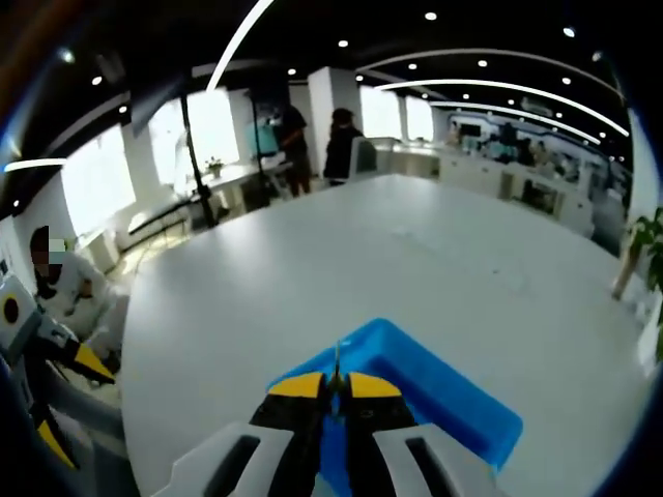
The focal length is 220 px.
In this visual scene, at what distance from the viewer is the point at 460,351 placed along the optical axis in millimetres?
205

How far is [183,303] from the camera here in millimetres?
316

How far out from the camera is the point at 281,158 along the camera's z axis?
212.0cm

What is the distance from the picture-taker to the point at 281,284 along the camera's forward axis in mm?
344

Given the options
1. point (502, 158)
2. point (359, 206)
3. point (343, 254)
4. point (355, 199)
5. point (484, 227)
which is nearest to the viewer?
point (343, 254)

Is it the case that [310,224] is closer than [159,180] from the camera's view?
Yes

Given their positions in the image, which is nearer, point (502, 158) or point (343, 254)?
point (343, 254)

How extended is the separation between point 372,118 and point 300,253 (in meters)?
4.886

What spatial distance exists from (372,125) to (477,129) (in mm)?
2304

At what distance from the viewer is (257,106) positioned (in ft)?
4.404

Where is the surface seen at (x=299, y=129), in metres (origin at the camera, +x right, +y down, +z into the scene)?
(-0.360, -1.413, 1.967)

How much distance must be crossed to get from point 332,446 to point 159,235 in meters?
4.298

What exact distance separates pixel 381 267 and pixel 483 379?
23.6 centimetres

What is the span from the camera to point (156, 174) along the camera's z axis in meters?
2.587

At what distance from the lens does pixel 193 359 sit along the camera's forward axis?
0.221 m

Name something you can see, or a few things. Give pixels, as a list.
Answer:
- thin tweezers (337, 363)

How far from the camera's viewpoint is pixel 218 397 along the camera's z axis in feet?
0.592

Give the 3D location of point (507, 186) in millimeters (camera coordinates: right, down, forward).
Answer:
(2019, -912, 1855)
